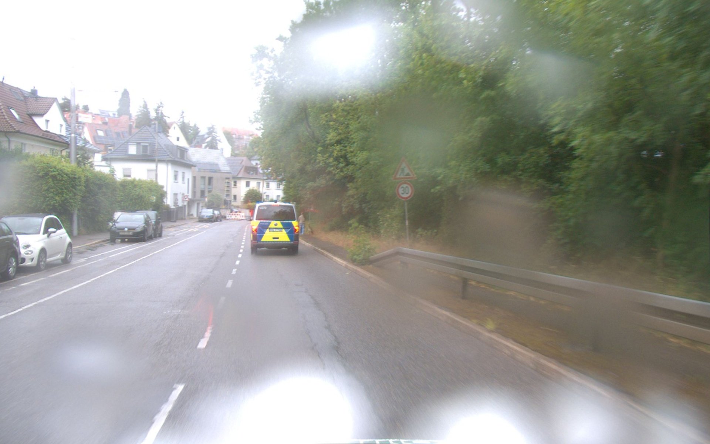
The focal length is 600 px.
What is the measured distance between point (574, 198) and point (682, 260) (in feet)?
11.6

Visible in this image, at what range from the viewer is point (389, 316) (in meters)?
9.28

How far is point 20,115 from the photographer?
2101 inches

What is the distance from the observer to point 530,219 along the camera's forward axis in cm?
1473

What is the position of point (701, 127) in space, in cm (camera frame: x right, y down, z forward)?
(625, -160, 1095)

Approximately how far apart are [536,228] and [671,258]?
240 inches

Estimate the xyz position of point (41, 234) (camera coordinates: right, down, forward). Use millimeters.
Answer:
(-8935, 439, 16717)

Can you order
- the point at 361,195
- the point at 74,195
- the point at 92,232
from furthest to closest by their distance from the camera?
the point at 92,232 > the point at 361,195 > the point at 74,195

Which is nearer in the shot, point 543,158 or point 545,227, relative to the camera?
point 543,158

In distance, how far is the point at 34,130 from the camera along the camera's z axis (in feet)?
175

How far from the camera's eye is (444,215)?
2095 cm

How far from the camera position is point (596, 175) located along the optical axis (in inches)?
436

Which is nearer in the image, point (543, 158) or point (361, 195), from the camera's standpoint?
point (543, 158)

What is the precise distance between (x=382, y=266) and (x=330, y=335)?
8762mm

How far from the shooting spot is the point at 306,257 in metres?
22.3

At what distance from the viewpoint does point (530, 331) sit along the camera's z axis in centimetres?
715

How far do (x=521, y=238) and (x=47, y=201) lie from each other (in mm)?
23230

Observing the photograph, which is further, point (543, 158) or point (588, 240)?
point (543, 158)

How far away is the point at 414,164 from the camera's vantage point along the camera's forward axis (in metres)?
21.5

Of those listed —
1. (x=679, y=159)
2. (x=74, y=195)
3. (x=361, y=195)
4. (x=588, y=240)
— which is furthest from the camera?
(x=361, y=195)

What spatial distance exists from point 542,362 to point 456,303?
370cm

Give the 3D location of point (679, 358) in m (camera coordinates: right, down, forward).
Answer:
(3.13, 1.31, 5.87)

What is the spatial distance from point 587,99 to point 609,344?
5.14m
